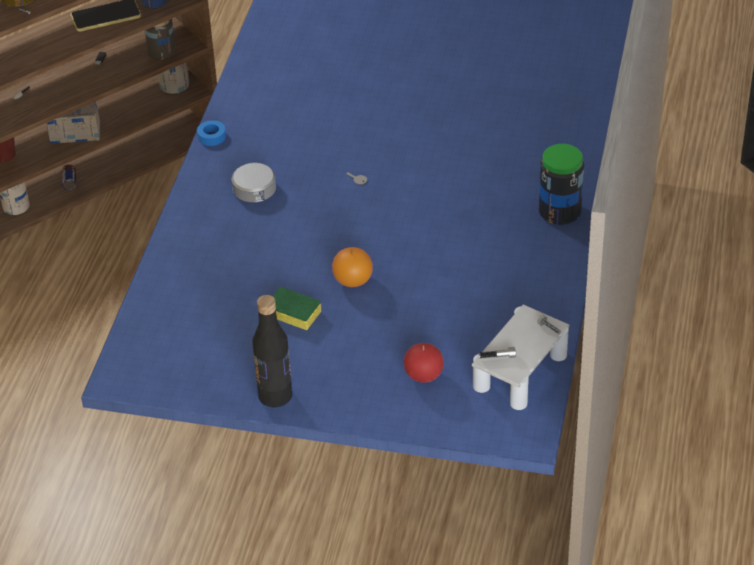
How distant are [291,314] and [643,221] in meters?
1.171

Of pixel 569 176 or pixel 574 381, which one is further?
pixel 574 381

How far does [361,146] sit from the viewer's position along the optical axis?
12.538 ft

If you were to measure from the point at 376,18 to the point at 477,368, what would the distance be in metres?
1.110

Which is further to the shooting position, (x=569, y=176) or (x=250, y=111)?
(x=250, y=111)

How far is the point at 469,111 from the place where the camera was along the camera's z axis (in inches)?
153.20

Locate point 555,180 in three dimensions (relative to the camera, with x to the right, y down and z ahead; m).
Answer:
(0.332, -0.190, 3.559)

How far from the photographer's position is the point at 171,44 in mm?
4631

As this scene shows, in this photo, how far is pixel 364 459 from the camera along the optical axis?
13.483ft

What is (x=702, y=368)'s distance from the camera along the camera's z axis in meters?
4.270

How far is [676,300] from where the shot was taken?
4.426 m

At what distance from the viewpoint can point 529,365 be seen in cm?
328.9

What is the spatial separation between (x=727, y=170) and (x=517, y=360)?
64.27 inches

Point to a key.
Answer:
[358, 179]

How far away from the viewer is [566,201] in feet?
11.789

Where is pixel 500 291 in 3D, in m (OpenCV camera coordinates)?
(0.227, 0.017, 3.516)

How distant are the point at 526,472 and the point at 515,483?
0.038 m

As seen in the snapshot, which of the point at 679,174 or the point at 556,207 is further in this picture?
the point at 679,174
